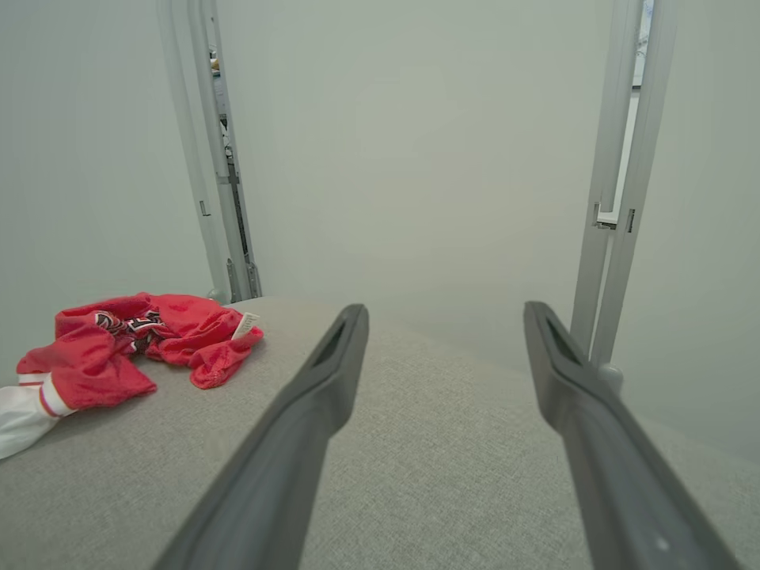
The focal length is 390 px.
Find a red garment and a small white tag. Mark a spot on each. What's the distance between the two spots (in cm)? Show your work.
Red garment: at (169, 327), depth ≈ 42.2 cm
Small white tag: at (250, 317), depth ≈ 43.9 cm
Gap across the image ≈ 8.3 cm
Depth gap = 43.9 − 42.2 = 1.7 cm
Straight-line distance = √(gap across the image² + depth gap²) = √(8.3² + 1.7²) = 8.5 cm
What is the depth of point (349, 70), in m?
0.816
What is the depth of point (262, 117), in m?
1.038
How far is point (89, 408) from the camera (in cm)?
32.9
